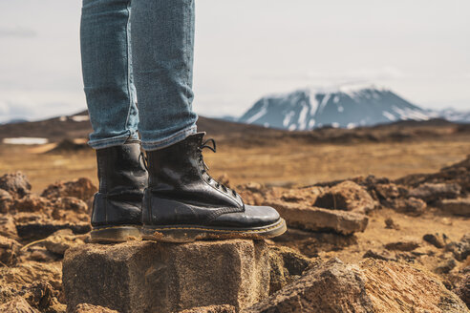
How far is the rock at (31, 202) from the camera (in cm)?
414.1
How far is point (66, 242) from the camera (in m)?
2.787
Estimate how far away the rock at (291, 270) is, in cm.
208.2
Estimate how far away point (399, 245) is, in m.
3.115
